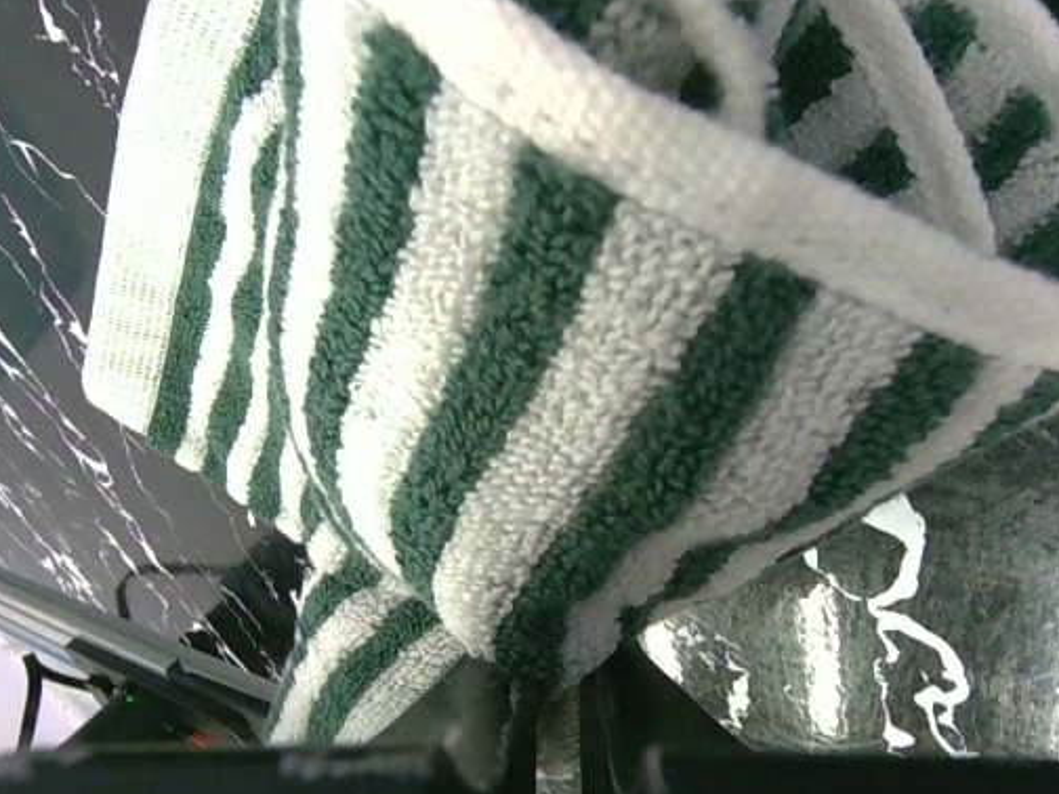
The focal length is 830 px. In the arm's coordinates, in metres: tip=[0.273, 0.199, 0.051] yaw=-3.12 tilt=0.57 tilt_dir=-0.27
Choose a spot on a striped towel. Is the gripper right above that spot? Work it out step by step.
Striped towel: at (555, 295)
Going straight down, the gripper lands at: (668, 469)
Gap right in the image ≈ 0.019 m, ignoring height (the point only appears left of the landing spot because of the viewpoint)
Gap up in the image ≈ 0.078 m
Image right, in the arm's axes = (cos(yaw), sin(yaw)) = (cos(-3.12), sin(-3.12)) = (-1.000, -0.022)
Image up, in the arm's axes = (-sin(yaw), cos(yaw)) = (0.022, -1.000)
Move = gap right * image right + gap up * image up = 0.019 * (-1.000, -0.022) + 0.078 * (0.022, -1.000) = (-0.017, -0.078) m
Goal = tip + move = (0.273, 0.199) + (-0.017, -0.078) = (0.256, 0.121) m
Length of the move = sqrt((-0.017)^2 + (-0.078)^2) = 0.080 m
Lined up (within 0.02 m)? 0.080 >= 0.02, so no
